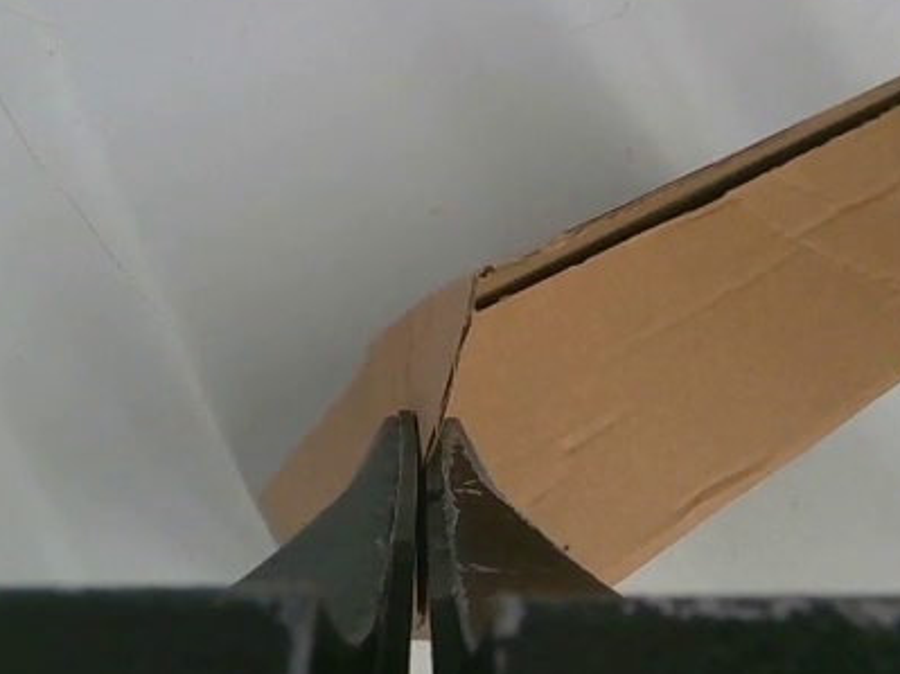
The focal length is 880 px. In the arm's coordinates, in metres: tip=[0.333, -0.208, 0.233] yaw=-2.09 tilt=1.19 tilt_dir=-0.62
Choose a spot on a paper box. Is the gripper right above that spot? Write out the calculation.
Paper box: pixel (763, 316)
Where the gripper would land: (295, 532)
Offset right in the image ≈ 0.095 m
Offset up in the image ≈ 0.039 m
Image right, in the arm's axes = (cos(yaw), sin(yaw)) = (cos(-2.09), sin(-2.09)) = (-0.496, -0.868)
Image up, in the arm's axes = (-sin(yaw), cos(yaw)) = (0.868, -0.496)
Move = offset right × image right + offset up × image up = 0.095 × (-0.496, -0.868) + 0.039 × (0.868, -0.496) = (-0.013, -0.102) m
New position = tip + move = (0.333, -0.208) + (-0.013, -0.102) = (0.320, -0.310) m
Distance to move = √((-0.013)² + (-0.102)²) = 0.103 m
Lined up (within 0.02 m)? 0.103 ≥ 0.02, so no
